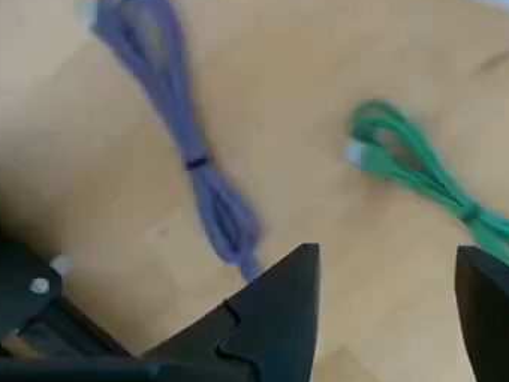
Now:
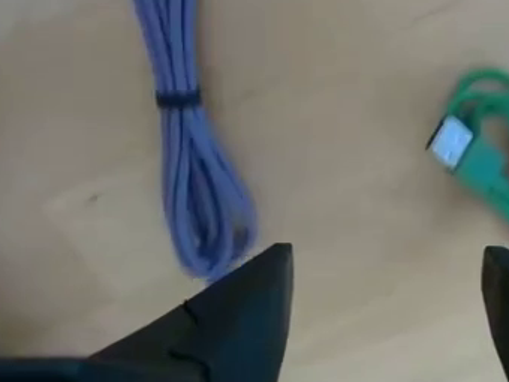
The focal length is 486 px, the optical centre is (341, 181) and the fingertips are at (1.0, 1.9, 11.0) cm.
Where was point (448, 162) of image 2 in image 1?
[357, 163]
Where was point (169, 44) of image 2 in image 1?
[184, 132]
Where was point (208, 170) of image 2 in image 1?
[223, 201]
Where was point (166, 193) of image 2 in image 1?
[202, 219]
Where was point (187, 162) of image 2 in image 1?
[210, 199]
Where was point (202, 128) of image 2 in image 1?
[214, 176]
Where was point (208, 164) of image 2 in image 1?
[222, 197]
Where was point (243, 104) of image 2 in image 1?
[233, 157]
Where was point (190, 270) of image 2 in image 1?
[227, 262]
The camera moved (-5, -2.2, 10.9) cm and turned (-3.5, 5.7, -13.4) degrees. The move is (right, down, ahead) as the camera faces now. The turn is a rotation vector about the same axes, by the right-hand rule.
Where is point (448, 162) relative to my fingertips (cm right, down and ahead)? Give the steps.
In image 1: (357, 163)
Lens distortion: small
Without the rotation = (357, 163) rotated by (3.5, -5.7, 13.4) degrees = (316, 132)
Shift in x = 316 − 448 = -132 px
Pixels from centre = 316 − 341 = -25 px
Depth = (focal length × move right − pixels from centre × move ahead) / shift = (486 × (-5) − (-25) × 10.9) / (-132) = (-2430 − (-272.5)) / (-132) = -2157.5 / (-132) = 16.3 cm
Right of the camera = (x − centre x) × depth / focal length = (448 − 341) × 16.3 / 486 = 3.6 cm
Down from the camera = (y − centre y) × depth / focal length = (162 − 181) × 16.3 / 486 = -0.6 cm
From the fingertips = (right, down, depth) − fingertips = (3.6, -0.6, 16.3) − (1.0, 1.9, 11.0) = (2.6, -2.5, 5.3) cm
Between the fingers? no
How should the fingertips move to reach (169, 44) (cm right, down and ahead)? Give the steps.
In image 1: (184, 132)
Lens distortion: small
Without the rotation = (184, 132) rotated by (3.5, -5.7, 13.4) degrees = (147, 57)
Shift in x = 147 − 169 = -22 px
Pixels from centre = 147 − 341 = -194 px
Depth = (focal length × move right − pixels from centre × move ahead) / shift = (486 × (-5) − (-194) × 10.9) / (-22) = (-2430 − (-2114.6)) / (-22) = -315.4 / (-22) = 14.3 cm
Right of the camera = (x − centre x) × depth / focal length = (169 − 341) × 14.3 / 486 = -5.1 cm
Down from the camera = (y − centre y) × depth / focal length = (44 − 181) × 14.3 / 486 = -4.0 cm
From the fingertips = (right, down, depth) − fingertips = (-5.1, -4.0, 14.3) − (1.0, 1.9, 11.0) = (-6.1, -5.9, 3.3) cm
Between the fingers? no
